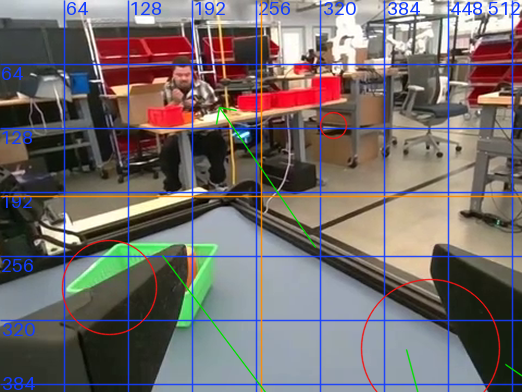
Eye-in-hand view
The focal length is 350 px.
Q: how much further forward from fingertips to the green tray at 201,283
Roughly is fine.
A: About 10 inches
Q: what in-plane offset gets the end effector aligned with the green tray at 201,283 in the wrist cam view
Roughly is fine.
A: 4 inches left, 7 inches down
